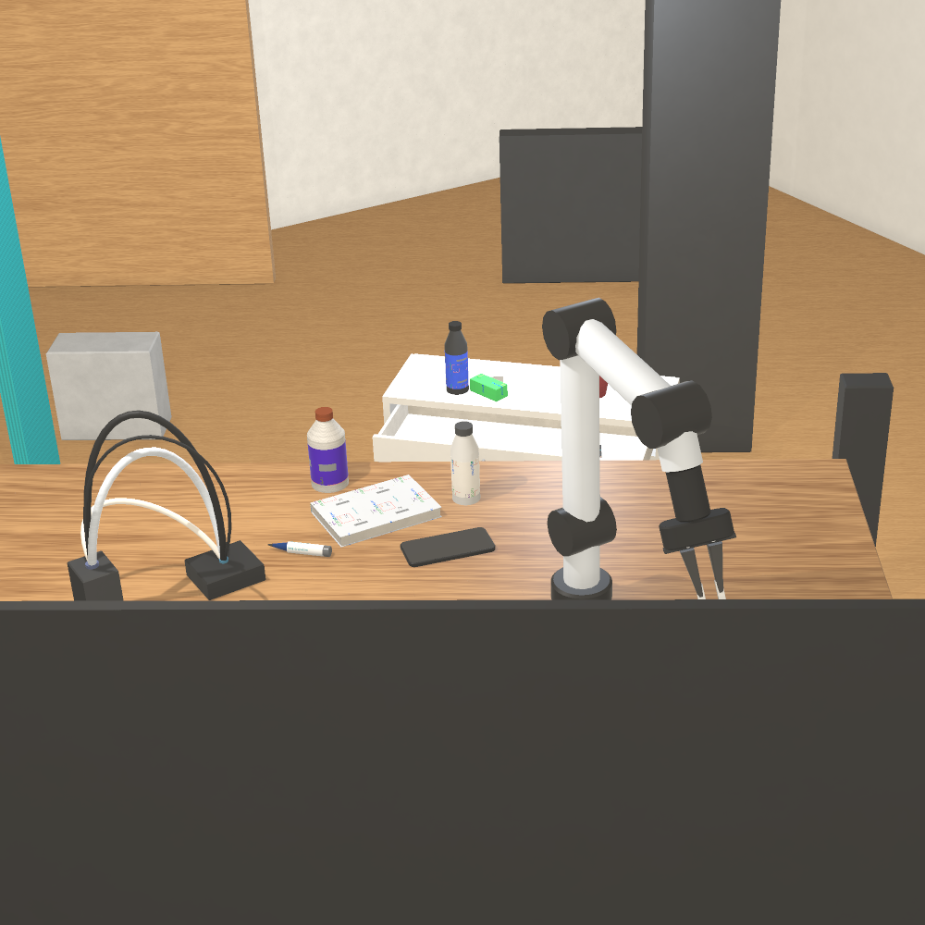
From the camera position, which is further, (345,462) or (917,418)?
(917,418)

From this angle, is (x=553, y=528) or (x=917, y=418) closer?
(x=553, y=528)

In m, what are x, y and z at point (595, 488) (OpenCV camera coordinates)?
(0.195, 0.039, 2.334)

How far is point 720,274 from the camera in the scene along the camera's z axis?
160.67 inches

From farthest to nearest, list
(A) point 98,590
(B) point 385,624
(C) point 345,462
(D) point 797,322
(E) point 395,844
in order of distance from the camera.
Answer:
(D) point 797,322
(C) point 345,462
(A) point 98,590
(E) point 395,844
(B) point 385,624

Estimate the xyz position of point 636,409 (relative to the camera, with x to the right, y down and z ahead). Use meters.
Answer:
(0.227, -0.069, 2.066)

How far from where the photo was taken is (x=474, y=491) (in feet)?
8.834

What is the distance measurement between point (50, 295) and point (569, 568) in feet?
11.489

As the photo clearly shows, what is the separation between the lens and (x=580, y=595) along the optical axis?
7.864 feet

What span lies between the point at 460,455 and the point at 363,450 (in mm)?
1792

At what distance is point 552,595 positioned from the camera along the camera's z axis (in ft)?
7.979

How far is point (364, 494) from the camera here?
270.6cm

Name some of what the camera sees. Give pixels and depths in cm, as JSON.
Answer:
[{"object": "phone", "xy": [447, 547], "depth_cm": 257.4}, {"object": "bottle", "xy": [327, 453], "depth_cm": 271.4}]

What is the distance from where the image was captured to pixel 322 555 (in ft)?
8.432

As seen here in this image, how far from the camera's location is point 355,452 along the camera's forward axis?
4.413 metres

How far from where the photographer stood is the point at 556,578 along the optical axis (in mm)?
2437

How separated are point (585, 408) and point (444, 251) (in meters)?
3.482

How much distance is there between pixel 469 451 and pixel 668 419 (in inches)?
26.65
